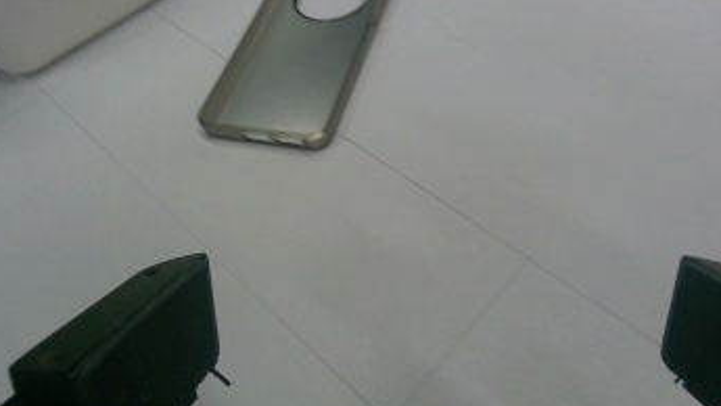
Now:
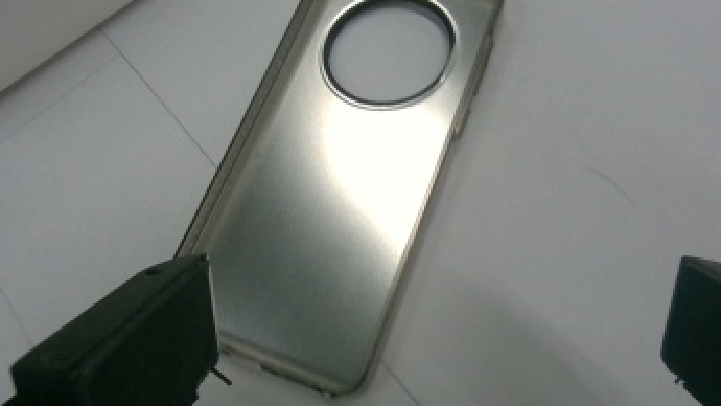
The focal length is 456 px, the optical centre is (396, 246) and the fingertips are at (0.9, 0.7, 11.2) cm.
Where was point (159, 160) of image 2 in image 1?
[191, 63]
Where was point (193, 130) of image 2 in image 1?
[212, 45]
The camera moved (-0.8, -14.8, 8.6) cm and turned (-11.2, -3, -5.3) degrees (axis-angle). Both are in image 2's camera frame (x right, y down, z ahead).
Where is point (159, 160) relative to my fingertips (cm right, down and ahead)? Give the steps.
Match in image 1: (191, 63)
Lens distortion: small
Without the rotation = (191, 63) rotated by (11.2, 3, 5.3) degrees = (222, -65)
Parallax in y = -65 − 160 = -225 px
Pixels from centre = -65 − 246 = -311 px
Depth = (focal length × move down − pixels from centre × move ahead) ÷ parallax = (456 × (-14.8) − (-311) × 8.6) ÷ (-225) = (-6748.8 − (-2674.6)) ÷ (-225) = -4074.2 ÷ (-225) = 18.1 cm
Right of the camera = (x − centre x) × depth ÷ focal length = (159 − 396) × 18.1 ÷ 456 = -9.4 cm
Down from the camera = (y − centre y) × depth ÷ focal length = (160 − 246) × 18.1 ÷ 456 = -3.4 cm
From the fingertips = (right, down, depth) − fingertips = (-9.4, -3.4, 18.1) − (0.9, 0.7, 11.2) = (-10.3, -4.1, 6.9) cm
Between the fingers? no
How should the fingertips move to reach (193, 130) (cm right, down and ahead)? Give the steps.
Match in image 1: (212, 45)
Lens distortion: small
Without the rotation = (212, 45) rotated by (11.2, 3, 5.3) degrees = (245, -85)
Parallax in y = -85 − 130 = -215 px
Pixels from centre = -85 − 246 = -331 px
Depth = (focal length × move down − pixels from centre × move ahead) ÷ parallax = (456 × (-14.8) − (-331) × 8.6) ÷ (-215) = (-6748.8 − (-2846.6)) ÷ (-215) = -3902.2 ÷ (-215) = 18.1 cm
Right of the camera = (x − centre x) × depth ÷ focal length = (193 − 396) × 18.1 ÷ 456 = -8.1 cm
Down from the camera = (y − centre y) × depth ÷ focal length = (130 − 246) × 18.1 ÷ 456 = -4.6 cm
From the fingertips = (right, down, depth) − fingertips = (-8.1, -4.6, 18.1) − (0.9, 0.7, 11.2) = (-9.0, -5.3, 6.9) cm
Between the fingers? no
